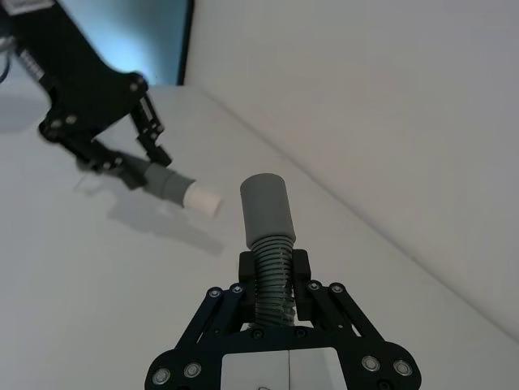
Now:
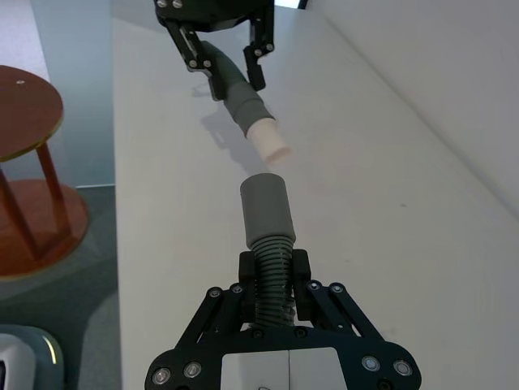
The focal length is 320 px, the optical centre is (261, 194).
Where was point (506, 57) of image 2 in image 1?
[336, 116]
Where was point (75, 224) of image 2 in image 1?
out of view
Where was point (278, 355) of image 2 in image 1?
on the gripper
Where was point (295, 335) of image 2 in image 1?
on the gripper
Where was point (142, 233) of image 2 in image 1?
out of view
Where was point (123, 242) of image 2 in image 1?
out of view
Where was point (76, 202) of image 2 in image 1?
out of view
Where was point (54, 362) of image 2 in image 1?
out of view
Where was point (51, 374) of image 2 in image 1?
out of view
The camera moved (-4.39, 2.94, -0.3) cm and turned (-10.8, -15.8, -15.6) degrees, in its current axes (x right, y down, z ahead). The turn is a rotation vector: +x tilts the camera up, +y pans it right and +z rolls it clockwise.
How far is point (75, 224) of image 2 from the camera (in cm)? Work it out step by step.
Same point in image 1: out of view, so can't triangulate
Depth by eye ≈ 102.6 cm
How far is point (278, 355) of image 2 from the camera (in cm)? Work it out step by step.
Same point in image 1: it moves with the camera, so can't triangulate
Depth by eye ≈ 10.2 cm
